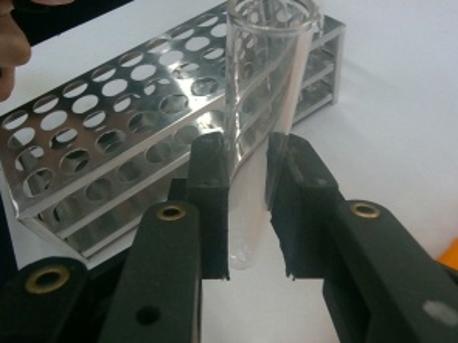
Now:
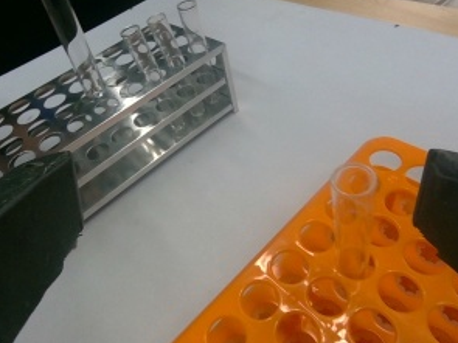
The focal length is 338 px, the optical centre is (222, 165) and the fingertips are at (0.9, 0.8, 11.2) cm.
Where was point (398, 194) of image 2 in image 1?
out of view
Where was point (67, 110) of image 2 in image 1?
[158, 85]
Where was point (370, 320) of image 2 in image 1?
out of view
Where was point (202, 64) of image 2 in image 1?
[316, 47]
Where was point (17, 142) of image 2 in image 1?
[104, 117]
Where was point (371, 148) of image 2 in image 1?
out of view
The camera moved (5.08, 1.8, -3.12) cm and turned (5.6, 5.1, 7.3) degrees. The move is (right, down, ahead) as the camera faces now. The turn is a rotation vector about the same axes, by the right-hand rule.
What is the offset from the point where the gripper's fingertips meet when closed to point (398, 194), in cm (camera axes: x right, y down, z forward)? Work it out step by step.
Same point in image 1: out of view, so can't triangulate
Depth ≈ 18.5 cm
Right of the camera = (x - centre x) * depth / focal length = (398 - 222) * 18.5 / 338 = 9.6 cm
Down from the camera = (y - centre y) * depth / focal length = (194 - 165) * 18.5 / 338 = 1.6 cm
Offset = (right, down, depth) - fingertips = (9.6, 1.6, 18.5) - (0.9, 0.8, 11.2) = (8.7, 0.8, 7.3) cm
Would the fingertips close on that exact spot? no
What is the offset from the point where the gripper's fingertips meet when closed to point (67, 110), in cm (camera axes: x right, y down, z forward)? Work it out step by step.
Same point in image 1: (158, 85)
Lens distortion: small
Corrected for the turn = (158, 85) rotated by (-5.6, -5.1, -7.3) degrees = (120, 128)
Parallax in x = 120 - 67 = 53 px
Pixels from centre = 120 - 222 = -102 px
Depth = (focal length * move right - pixels from centre * move ahead) / parallax = (338 * 5.08 - (-102) * (-3.12)) / 53 = (1717.04 - 318.24) / 53 = 1398.8 / 53 = 26.4 cm
Right of the camera = (x - centre x) * depth / focal length = (67 - 222) * 26.4 / 338 = -12.1 cm
Down from the camera = (y - centre y) * depth / focal length = (110 - 165) * 26.4 / 338 = -4.3 cm
Offset = (right, down, depth) - fingertips = (-12.1, -4.3, 26.4) - (0.9, 0.8, 11.2) = (-13.0, -5.1, 15.2) cm
Would the fingertips close on that exact spot? no
